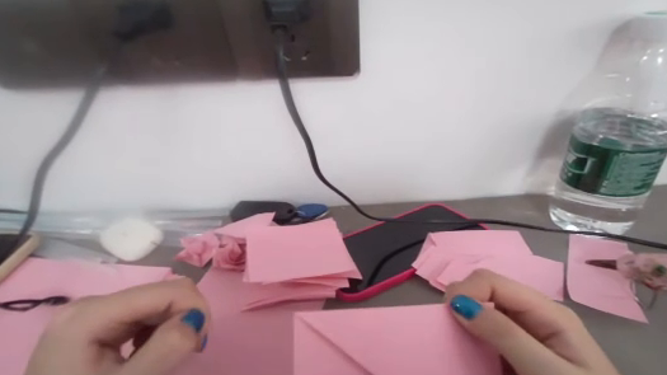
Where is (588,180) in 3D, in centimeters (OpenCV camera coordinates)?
(19.3, -0.7, 29.8)

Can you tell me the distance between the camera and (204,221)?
392 millimetres

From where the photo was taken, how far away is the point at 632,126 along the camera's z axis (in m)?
0.268

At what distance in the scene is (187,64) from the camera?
264 mm

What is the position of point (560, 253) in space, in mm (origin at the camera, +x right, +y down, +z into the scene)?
(178, 68, 315)

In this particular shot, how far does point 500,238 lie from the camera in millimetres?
329

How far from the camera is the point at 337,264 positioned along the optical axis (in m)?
0.298

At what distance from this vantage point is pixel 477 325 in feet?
0.653

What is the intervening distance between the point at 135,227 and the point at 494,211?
0.327 m

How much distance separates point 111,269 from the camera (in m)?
0.340

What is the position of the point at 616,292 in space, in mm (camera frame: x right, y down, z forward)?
(196, 96, 281)

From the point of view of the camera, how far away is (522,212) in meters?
0.376

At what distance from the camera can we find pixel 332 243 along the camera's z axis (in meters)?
0.322
